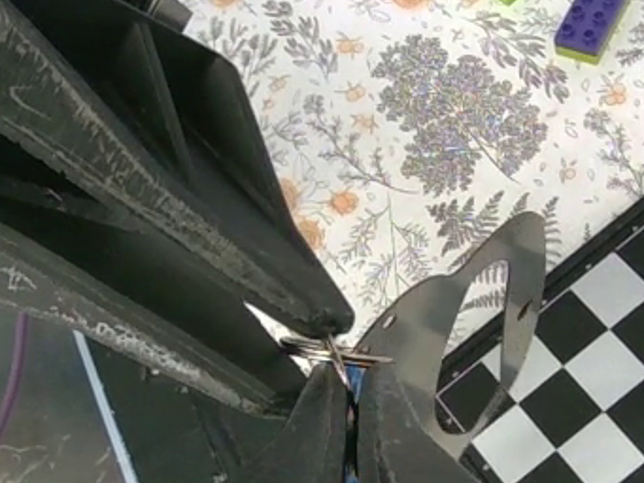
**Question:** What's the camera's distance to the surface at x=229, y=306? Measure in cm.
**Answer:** About 16.7 cm

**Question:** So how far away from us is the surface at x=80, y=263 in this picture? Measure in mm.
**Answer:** About 153 mm

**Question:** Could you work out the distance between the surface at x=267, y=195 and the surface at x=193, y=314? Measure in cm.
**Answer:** About 2.7 cm

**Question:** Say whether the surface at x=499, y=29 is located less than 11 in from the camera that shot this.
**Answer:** No

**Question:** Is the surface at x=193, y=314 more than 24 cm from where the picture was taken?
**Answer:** No

